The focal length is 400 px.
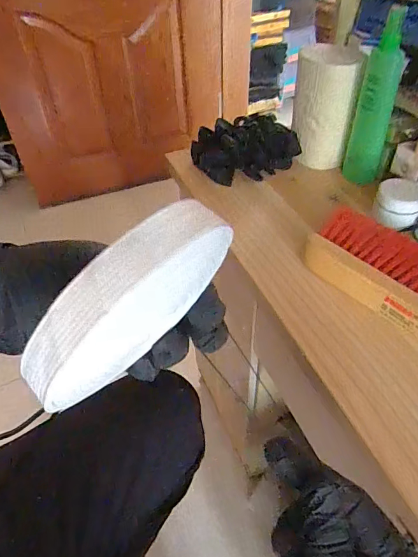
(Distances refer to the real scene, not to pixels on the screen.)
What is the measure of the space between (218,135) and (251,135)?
0.156ft

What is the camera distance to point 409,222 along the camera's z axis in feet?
1.587

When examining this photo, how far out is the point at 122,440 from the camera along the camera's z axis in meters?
0.473

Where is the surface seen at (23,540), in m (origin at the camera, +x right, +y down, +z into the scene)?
(-0.174, 0.245, 0.379)

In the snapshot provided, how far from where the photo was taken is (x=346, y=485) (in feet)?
0.643

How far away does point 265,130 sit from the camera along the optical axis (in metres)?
0.586

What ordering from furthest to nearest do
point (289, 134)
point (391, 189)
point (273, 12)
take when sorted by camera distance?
point (273, 12) > point (289, 134) > point (391, 189)

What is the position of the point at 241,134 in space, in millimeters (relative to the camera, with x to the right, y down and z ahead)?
(47, -209, 581)

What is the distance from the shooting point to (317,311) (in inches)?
16.30

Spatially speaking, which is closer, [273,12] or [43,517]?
[43,517]

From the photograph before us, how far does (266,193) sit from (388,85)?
0.188 m

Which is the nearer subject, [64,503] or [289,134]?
[64,503]

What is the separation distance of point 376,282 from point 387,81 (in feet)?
0.817

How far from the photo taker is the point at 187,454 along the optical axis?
50.2 centimetres

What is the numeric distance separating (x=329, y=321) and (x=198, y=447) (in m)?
0.245

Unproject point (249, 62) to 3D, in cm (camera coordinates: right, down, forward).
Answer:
(21.1, -112.4, 207.9)

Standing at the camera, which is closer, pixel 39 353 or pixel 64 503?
pixel 39 353

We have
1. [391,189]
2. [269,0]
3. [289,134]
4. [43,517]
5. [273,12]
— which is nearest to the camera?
[43,517]

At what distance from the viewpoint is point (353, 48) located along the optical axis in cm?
55.1

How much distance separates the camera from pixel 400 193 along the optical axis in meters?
0.466

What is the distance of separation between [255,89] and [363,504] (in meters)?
2.372

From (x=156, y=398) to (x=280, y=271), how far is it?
0.227 meters

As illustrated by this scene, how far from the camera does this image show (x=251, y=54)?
2.066m
